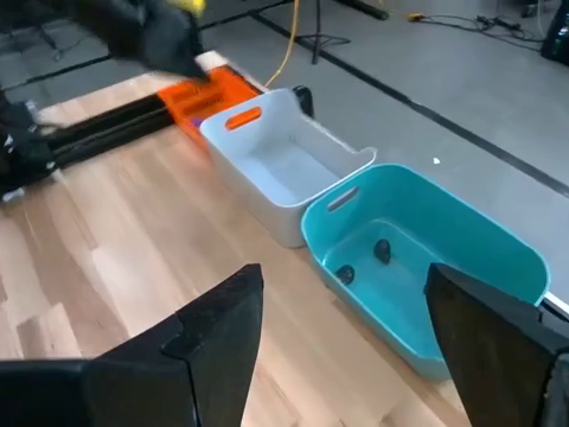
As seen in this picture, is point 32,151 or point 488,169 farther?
point 488,169

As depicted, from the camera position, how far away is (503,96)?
2.115 meters

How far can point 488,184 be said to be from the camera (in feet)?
5.439

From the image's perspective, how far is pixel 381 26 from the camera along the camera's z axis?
2817mm

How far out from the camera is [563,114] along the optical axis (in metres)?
1.970

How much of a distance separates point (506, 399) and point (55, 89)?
2.822 m

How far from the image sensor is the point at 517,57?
2.406m

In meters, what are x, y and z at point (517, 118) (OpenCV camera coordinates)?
(1.263, -0.518, 1.972)

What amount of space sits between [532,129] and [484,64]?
702mm

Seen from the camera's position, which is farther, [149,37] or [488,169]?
[488,169]

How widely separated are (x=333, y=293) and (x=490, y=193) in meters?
1.498

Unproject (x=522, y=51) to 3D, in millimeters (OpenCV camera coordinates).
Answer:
(1616, -1101, 2464)

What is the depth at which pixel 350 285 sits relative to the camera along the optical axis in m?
0.406

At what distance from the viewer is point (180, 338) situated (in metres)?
0.064

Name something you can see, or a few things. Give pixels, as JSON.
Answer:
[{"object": "green tray", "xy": [426, 261]}]

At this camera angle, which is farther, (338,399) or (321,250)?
(321,250)

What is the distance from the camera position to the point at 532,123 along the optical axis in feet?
6.339

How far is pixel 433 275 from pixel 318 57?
2660 millimetres
